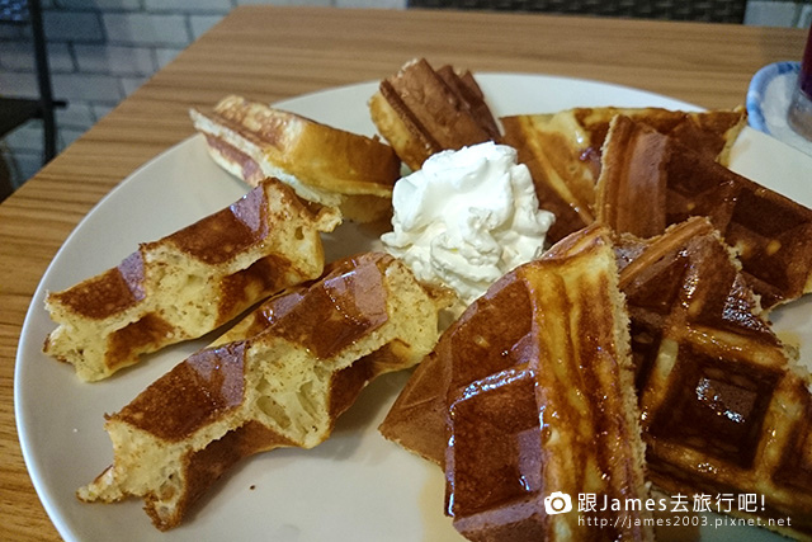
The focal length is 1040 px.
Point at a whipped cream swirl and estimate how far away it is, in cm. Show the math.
Pixel: (467, 218)
Opposite edges: (388, 251), (534, 189)
Size in pixels = √((534 − 388)² + (251 − 189)²) = 159 px
True size ≈ 4.9 cm
Depth = focal length × true size ÷ size in pixels = 1040 × 4.9 ÷ 159 = 32.1 cm
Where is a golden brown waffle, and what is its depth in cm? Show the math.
Pixel: (265, 385)
Opposite edges: (83, 499), (420, 286)
Size in pixels = √((420 − 83)² + (499 − 286)²) = 399 px
True size ≈ 10.6 cm
Depth = focal length × true size ÷ size in pixels = 1040 × 10.6 ÷ 399 = 27.6 cm
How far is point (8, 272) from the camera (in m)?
0.357
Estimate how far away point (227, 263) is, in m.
0.298
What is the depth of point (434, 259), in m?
0.323
